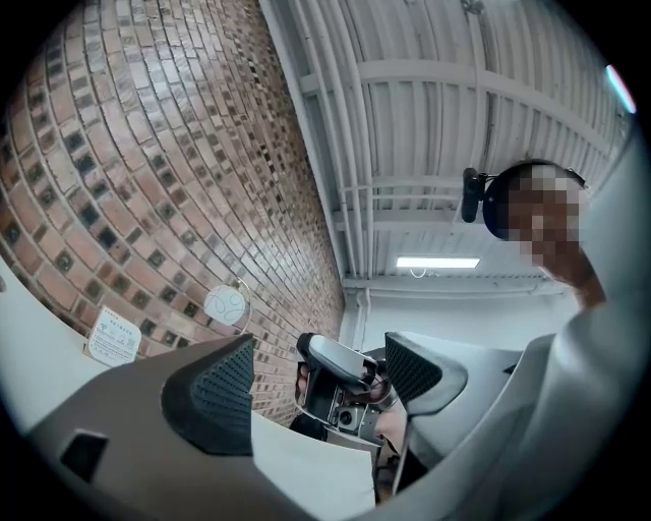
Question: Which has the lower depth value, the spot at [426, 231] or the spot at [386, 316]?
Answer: the spot at [426, 231]

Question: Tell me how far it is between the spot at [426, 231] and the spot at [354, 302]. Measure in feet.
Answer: 6.7 ft

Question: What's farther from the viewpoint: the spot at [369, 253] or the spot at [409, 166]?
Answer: the spot at [369, 253]

